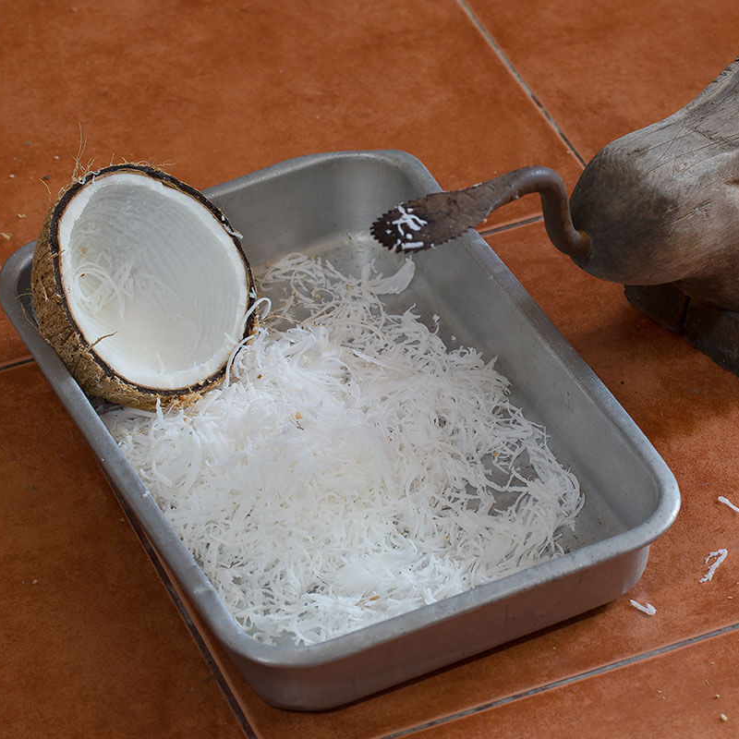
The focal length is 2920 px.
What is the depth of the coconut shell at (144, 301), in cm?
140.7
